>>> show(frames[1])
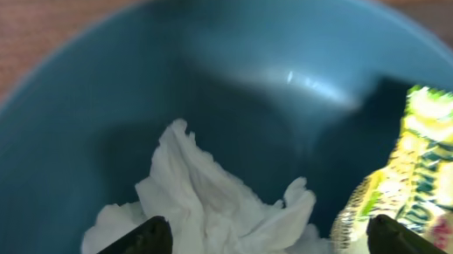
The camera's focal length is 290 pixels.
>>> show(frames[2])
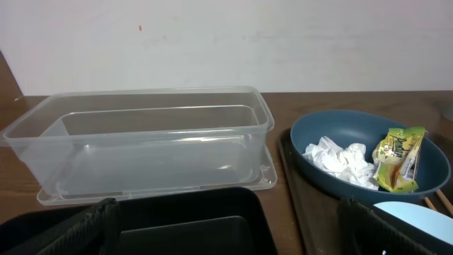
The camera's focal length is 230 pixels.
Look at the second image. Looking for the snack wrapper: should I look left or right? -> Right.
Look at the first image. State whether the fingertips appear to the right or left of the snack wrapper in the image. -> Left.
